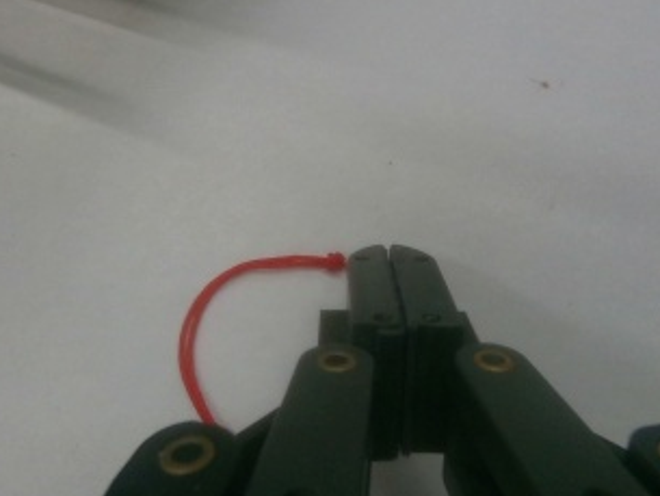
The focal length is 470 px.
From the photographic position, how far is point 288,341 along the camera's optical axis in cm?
11.9

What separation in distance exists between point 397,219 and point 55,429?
10.2 cm

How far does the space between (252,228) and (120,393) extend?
0.054m

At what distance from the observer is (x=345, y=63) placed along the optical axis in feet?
0.519

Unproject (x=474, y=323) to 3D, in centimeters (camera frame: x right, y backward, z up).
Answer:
(3.6, -11.5, -1.9)

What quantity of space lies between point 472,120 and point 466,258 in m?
0.047

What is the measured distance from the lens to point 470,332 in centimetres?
7.9

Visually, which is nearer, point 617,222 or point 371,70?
point 617,222

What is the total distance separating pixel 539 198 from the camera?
128 millimetres

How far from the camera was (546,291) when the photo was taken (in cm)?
11.7

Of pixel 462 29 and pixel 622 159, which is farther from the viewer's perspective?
pixel 462 29

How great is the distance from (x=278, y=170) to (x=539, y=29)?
10.1 centimetres

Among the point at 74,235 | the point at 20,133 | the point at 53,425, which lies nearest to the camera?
the point at 53,425

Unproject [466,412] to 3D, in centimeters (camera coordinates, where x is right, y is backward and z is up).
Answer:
(1.9, -6.6, -2.3)

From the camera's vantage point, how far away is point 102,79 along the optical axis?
0.551 feet

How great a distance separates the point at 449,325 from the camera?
0.076m

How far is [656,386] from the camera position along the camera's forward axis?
0.104 m

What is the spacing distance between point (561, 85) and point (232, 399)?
133mm

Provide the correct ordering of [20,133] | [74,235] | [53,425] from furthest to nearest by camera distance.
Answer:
1. [20,133]
2. [74,235]
3. [53,425]

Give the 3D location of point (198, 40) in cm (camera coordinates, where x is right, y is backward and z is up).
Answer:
(-4.8, -17.2, 7.5)

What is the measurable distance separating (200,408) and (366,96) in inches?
4.10

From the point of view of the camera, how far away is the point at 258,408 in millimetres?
113

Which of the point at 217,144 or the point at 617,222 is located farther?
the point at 217,144
